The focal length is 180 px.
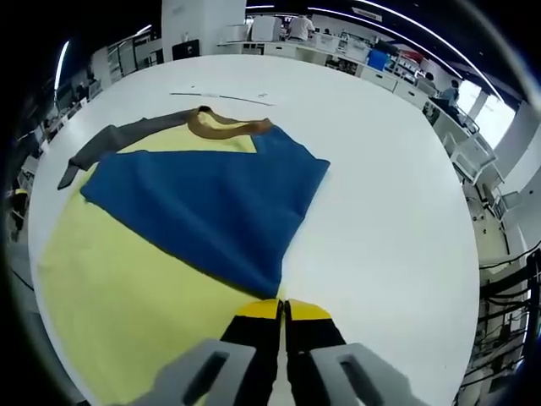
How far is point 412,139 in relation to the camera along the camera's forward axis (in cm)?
29.4

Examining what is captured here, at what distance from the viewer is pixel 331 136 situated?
23.5 centimetres

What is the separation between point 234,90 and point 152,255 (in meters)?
0.350

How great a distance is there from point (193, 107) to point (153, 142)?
115mm

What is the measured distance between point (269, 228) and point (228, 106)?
24.5 cm

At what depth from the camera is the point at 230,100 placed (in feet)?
0.904

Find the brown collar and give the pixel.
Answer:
(224, 127)

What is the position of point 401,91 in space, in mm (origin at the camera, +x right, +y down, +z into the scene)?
(1317, -1351, 1240)

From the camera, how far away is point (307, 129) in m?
0.235

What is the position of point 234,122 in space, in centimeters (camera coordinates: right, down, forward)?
(-6.4, -13.4, 22.4)

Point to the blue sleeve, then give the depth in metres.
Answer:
(203, 207), 0.147 metres

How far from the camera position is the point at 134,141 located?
0.195m

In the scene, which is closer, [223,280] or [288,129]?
[223,280]

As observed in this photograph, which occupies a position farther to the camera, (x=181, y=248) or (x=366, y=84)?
(x=366, y=84)

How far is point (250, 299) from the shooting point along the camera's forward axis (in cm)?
11.7

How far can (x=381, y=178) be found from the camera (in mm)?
201

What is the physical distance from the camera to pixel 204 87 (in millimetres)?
318

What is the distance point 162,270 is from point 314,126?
266 millimetres

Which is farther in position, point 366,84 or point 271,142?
point 366,84
